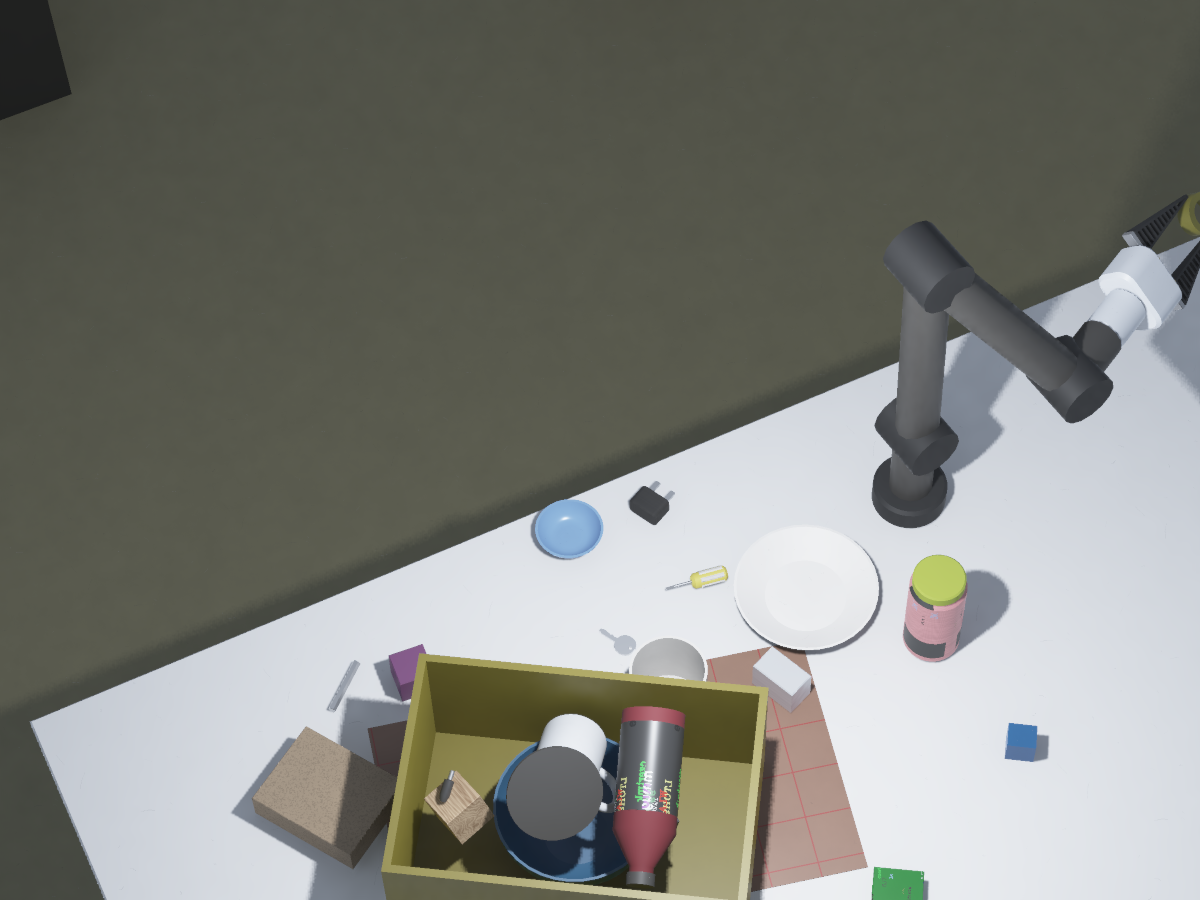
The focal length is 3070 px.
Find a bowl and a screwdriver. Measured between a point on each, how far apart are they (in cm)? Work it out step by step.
Bowl: at (569, 528), depth ≈ 360.4 cm
Screwdriver: at (706, 577), depth ≈ 354.7 cm
Offset across the image ≈ 16.8 cm
Depth offset = 360.4 - 354.7 = 5.7 cm
Total distance = √(offset across the image² + depth offset²) = √(16.8² + 5.7²) = 17.7 cm
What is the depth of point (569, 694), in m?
3.346
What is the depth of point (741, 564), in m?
3.548
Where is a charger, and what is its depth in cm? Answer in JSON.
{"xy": [650, 503], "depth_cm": 359.7}
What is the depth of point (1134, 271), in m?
3.409
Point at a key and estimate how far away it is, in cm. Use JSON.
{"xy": [621, 643], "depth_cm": 352.0}
